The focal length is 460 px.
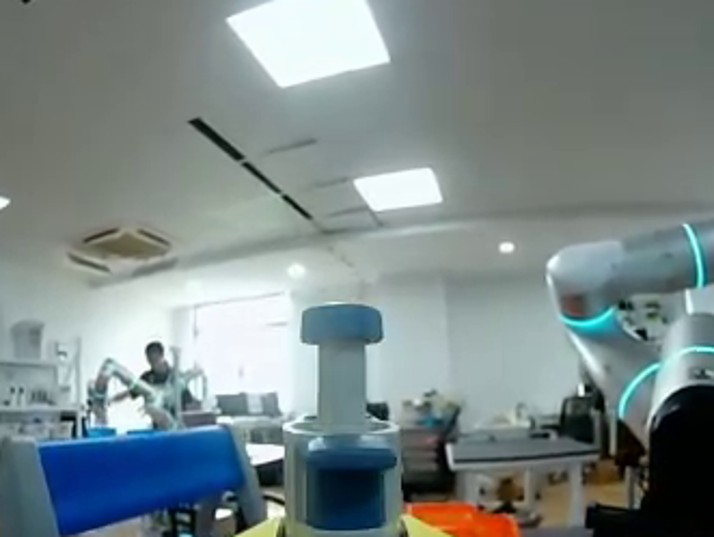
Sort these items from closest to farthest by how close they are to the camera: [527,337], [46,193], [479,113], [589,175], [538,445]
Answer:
[538,445] → [479,113] → [46,193] → [589,175] → [527,337]

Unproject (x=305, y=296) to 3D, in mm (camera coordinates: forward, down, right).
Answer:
(6100, 371, -688)

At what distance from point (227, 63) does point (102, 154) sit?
3.875 feet

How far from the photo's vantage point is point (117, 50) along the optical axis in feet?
5.958

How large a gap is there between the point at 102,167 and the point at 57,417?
294.4 cm

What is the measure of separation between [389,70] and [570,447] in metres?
2.092

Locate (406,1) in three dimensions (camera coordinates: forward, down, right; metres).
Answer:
(1.796, -1.212, 0.225)

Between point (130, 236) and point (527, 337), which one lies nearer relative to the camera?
point (130, 236)

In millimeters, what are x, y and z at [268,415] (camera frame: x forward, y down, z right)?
(5759, 1922, -1171)

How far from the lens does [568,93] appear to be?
7.870ft

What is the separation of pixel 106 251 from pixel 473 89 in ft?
12.312

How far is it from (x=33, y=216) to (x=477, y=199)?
3.838m

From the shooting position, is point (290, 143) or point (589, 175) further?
point (589, 175)

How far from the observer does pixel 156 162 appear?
9.436ft

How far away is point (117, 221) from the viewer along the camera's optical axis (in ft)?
11.928

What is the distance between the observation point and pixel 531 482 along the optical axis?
3.165m

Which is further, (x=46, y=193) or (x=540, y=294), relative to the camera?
(x=540, y=294)

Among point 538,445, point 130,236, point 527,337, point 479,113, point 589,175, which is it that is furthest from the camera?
point 527,337

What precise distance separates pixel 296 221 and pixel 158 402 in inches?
81.57

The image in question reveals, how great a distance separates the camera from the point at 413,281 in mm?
5770

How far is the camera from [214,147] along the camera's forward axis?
2827mm

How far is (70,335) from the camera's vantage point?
179.17 inches

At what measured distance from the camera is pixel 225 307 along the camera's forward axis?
20.928 feet
